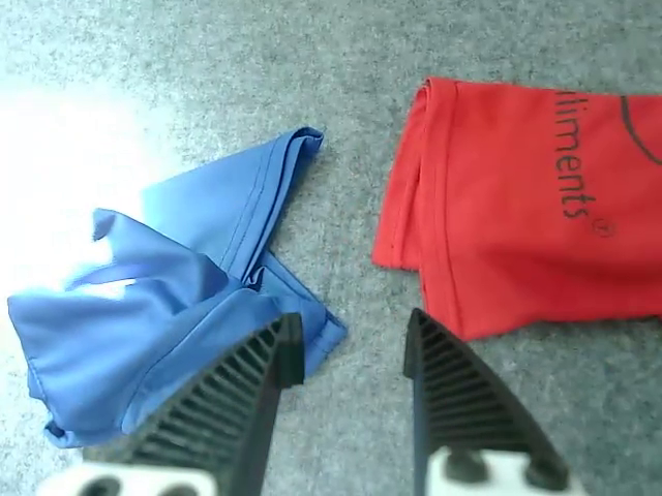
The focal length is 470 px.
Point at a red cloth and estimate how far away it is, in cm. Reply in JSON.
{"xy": [522, 211], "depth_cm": 25.7}
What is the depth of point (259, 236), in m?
0.29
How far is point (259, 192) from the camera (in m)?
0.30
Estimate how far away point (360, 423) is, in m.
0.27
